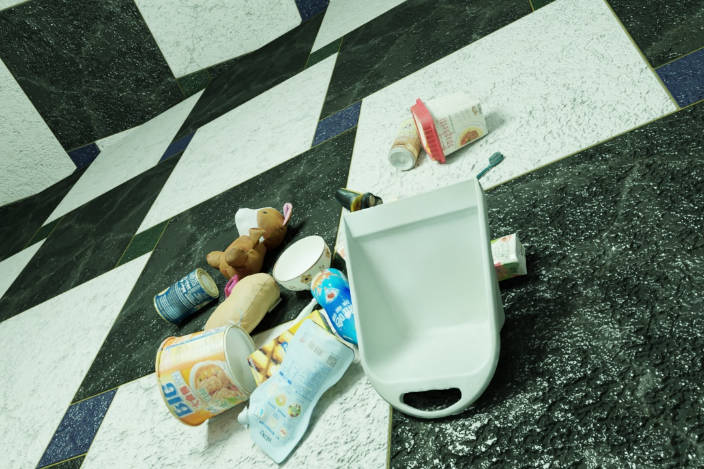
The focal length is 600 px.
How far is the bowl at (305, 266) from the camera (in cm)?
110.7
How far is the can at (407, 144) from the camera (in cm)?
126.1
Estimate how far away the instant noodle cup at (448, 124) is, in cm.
118.7
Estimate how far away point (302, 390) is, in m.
0.857
